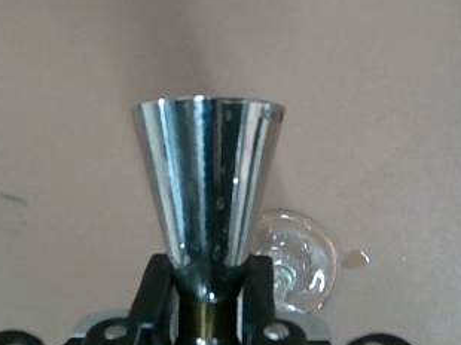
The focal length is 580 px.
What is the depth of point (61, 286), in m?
0.383
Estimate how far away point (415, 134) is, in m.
0.338
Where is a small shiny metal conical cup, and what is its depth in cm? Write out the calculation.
Location: (205, 146)
Edge pixels: (171, 262), (212, 98)
Apparent span = sqrt((212 - 171)^2 + (262 - 98)^2) = 169 px
Real span ≈ 4.3 cm
Depth = focal length * real span / apparent span = 580 * 4.3 / 169 = 14.8 cm
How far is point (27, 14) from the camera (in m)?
0.369
